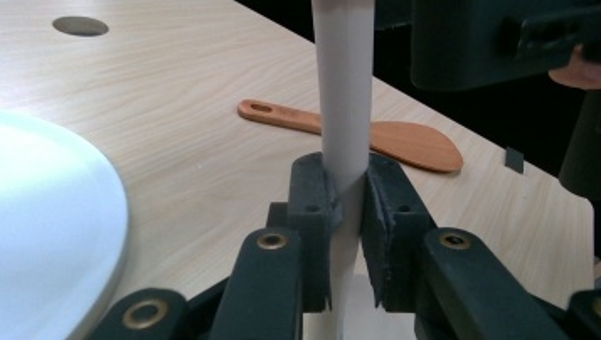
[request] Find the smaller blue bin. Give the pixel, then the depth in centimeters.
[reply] I don't see any smaller blue bin in this image.
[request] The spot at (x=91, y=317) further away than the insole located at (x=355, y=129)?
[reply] I can't spot any insole.
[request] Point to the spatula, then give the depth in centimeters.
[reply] (x=406, y=142), 35 centimeters
